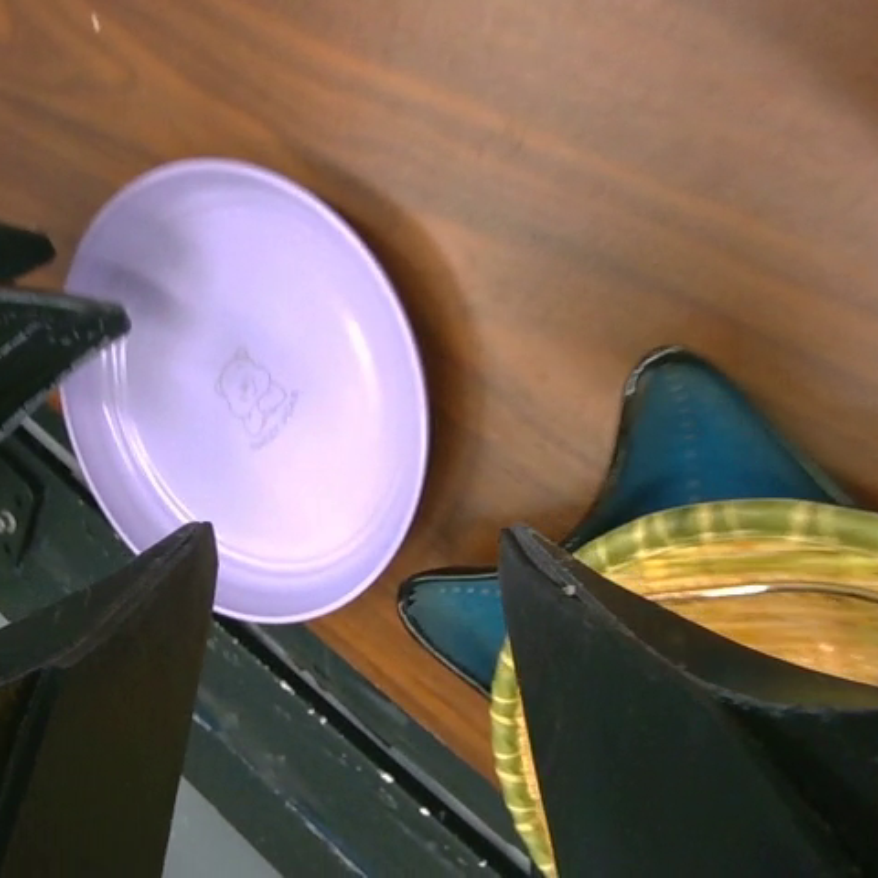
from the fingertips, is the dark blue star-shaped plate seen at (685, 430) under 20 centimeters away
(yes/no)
yes

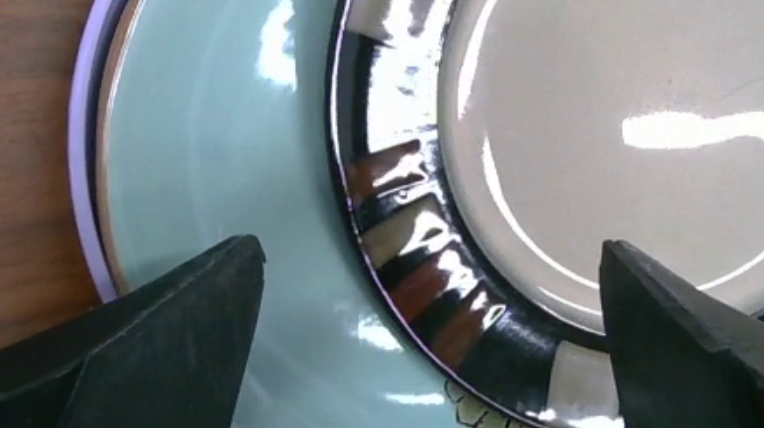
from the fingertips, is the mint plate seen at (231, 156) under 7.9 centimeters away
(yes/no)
yes

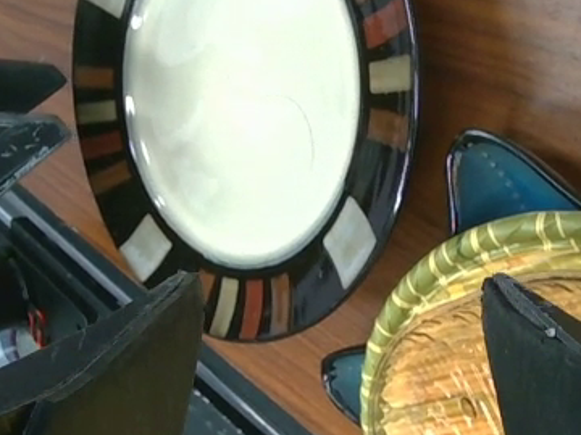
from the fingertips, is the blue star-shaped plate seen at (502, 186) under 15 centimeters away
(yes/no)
yes

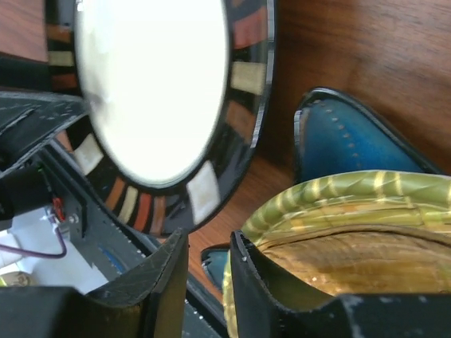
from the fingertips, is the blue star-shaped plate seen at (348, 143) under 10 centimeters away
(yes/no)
yes

